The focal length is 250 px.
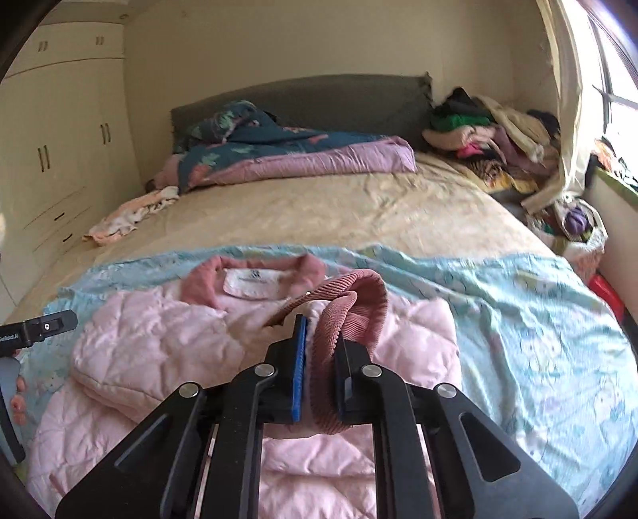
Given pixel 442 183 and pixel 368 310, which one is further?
pixel 442 183

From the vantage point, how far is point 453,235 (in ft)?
1.67

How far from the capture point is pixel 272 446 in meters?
0.15

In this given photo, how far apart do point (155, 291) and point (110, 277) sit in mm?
284

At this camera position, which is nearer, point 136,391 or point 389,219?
point 136,391

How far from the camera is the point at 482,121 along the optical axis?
3.475 feet

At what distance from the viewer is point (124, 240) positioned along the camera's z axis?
0.70m

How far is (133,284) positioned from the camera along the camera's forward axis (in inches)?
17.03

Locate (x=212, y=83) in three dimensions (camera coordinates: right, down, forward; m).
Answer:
(-0.928, -1.579, 1.586)

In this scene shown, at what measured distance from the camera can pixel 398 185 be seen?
2.744ft

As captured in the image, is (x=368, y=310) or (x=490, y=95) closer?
(x=368, y=310)

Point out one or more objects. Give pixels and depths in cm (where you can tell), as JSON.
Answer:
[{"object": "window", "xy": [614, 80]}, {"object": "ribbed dusty-pink sleeve cuff", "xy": [351, 304]}, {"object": "peach garment", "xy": [128, 218], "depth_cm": 82.7}, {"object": "jacket", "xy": [160, 343], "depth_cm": 22.2}, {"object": "beige bed", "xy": [319, 212], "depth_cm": 67.7}]

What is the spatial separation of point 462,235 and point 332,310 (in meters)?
0.53

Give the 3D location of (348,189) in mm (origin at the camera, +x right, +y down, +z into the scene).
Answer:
(108, -252, 825)

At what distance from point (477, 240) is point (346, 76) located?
171.0 centimetres

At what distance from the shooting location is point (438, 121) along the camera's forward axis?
132.0 centimetres

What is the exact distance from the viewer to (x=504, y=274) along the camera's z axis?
1.169ft

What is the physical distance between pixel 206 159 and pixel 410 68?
1713 millimetres
